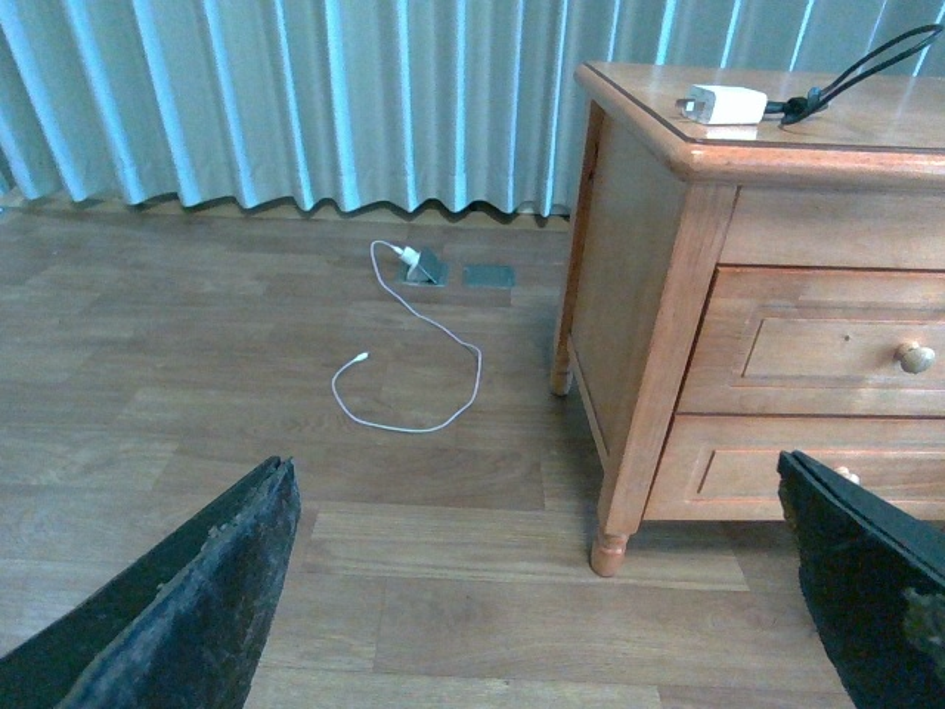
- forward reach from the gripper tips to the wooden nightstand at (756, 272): 36.6 cm
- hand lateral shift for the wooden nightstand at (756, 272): Right by 22.0 cm
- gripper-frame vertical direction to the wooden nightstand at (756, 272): Down
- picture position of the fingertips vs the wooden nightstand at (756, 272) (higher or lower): Lower
